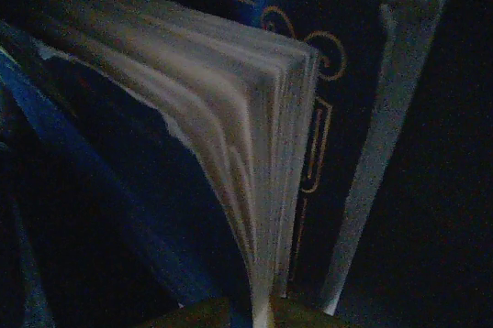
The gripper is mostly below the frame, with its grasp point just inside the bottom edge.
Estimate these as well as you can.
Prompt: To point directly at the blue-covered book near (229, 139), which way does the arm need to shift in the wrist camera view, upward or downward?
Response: up

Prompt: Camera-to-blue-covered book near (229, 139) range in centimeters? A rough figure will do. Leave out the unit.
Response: 7

